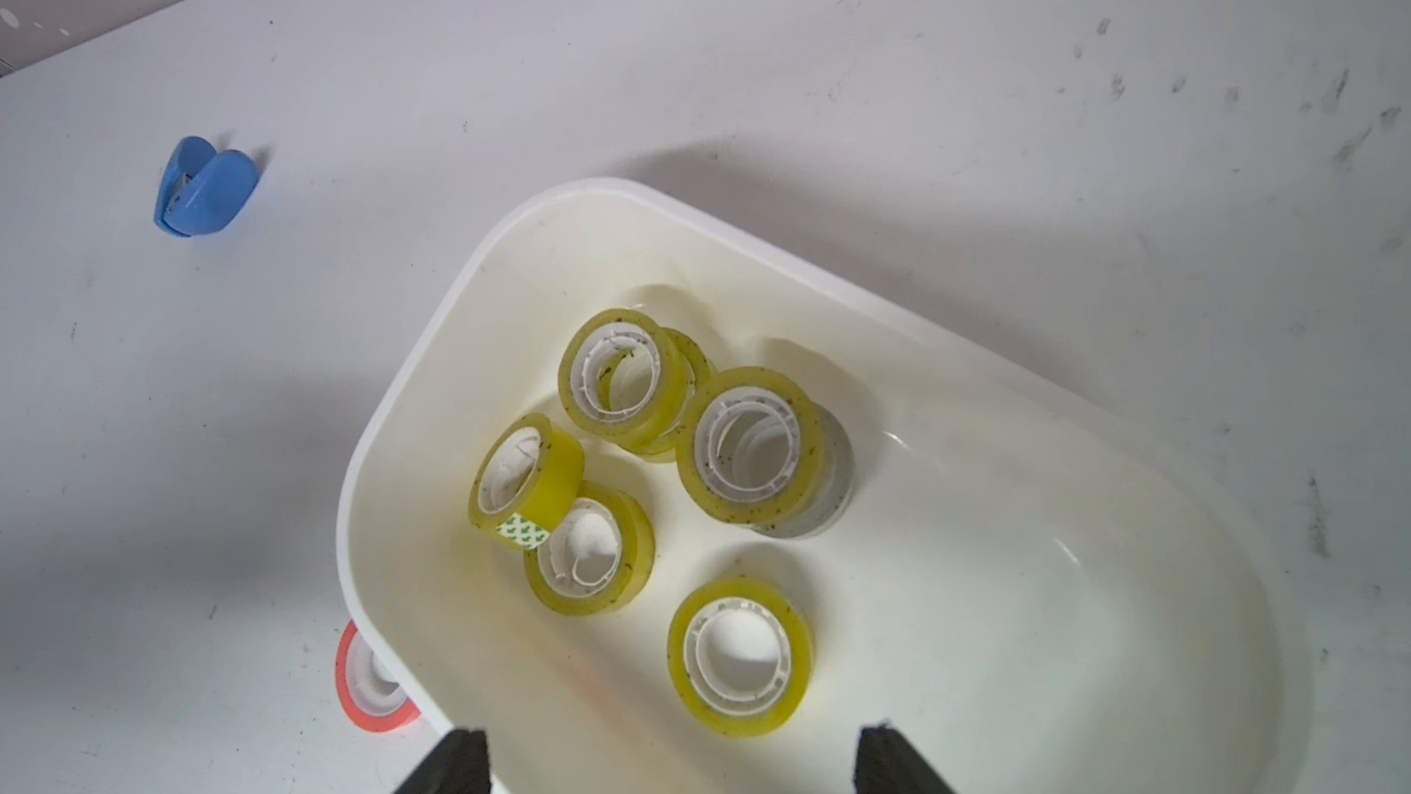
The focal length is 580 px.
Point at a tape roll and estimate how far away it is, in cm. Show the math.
Pixel: (741, 639)
Opposite edges: (667, 656), (813, 656)
Span in pixels = 813 - 667 = 146 px
True span ≈ 4.9 cm
Distance = focal length * true span / span in pixels = 580 * 4.9 / 146 = 19.5 cm
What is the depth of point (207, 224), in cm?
36.1
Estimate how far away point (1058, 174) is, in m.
0.210
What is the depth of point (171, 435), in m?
0.344
